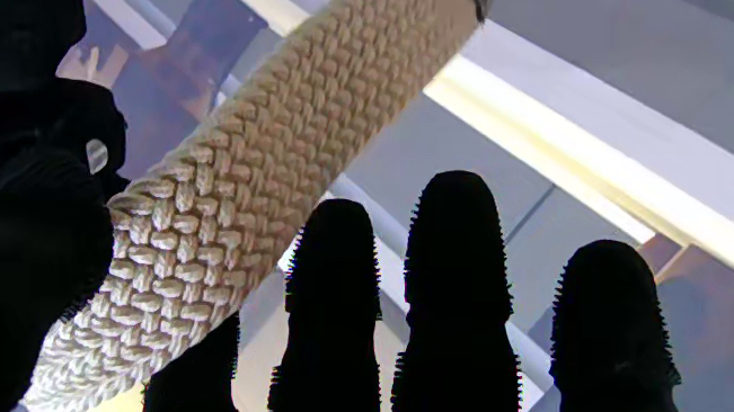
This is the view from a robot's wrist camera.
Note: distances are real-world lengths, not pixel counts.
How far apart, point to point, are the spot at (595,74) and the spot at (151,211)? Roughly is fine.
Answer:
Roughly 38 cm.
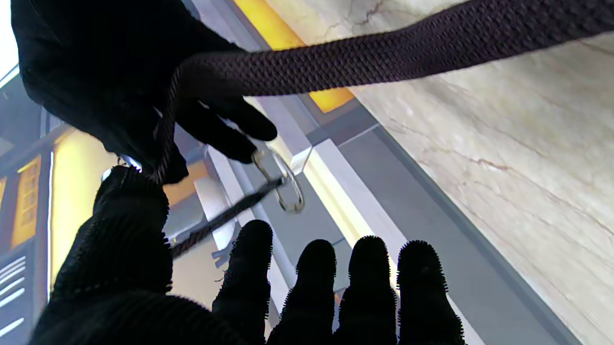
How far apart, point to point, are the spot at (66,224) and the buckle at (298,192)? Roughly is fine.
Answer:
Roughly 47 cm.
